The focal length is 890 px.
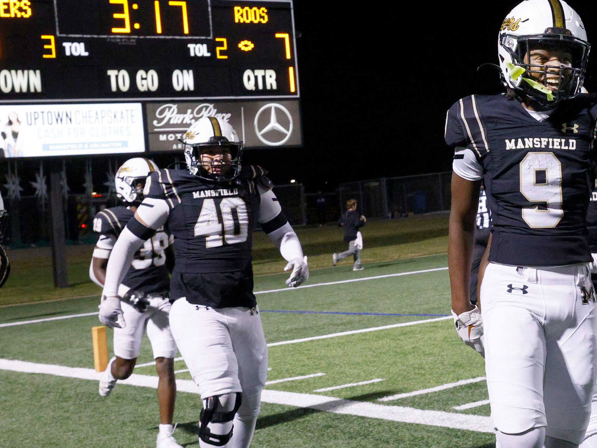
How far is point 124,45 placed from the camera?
1757cm

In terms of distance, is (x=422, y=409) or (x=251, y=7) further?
(x=251, y=7)

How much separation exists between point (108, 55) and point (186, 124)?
2169 millimetres

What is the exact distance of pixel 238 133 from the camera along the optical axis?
61.9 feet

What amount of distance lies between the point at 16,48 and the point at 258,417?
12.3 metres

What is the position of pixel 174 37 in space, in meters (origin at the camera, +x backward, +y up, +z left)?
(-17.83, 3.72, 2.49)

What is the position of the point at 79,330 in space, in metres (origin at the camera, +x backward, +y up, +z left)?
(-12.13, -1.46, 3.00)

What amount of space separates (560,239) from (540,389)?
51 centimetres

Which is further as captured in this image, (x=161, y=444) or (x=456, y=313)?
(x=161, y=444)

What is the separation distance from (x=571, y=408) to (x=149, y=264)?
3972 mm

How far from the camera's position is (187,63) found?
59.6 feet

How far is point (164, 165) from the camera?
25.3 m

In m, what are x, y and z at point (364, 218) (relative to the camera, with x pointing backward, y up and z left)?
(-19.70, 0.11, -1.45)

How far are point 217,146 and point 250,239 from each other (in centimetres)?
53

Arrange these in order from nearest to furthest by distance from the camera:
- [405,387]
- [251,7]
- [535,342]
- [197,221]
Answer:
1. [535,342]
2. [197,221]
3. [405,387]
4. [251,7]

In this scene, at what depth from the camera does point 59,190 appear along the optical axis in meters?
20.3

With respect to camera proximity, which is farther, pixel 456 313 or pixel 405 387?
pixel 405 387

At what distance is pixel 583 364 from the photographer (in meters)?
2.99

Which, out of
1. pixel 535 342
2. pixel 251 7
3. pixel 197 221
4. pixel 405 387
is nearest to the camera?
pixel 535 342

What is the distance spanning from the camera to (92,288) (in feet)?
64.9

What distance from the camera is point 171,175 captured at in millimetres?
4725

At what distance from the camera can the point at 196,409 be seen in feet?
22.6

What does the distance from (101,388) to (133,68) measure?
12.0 meters
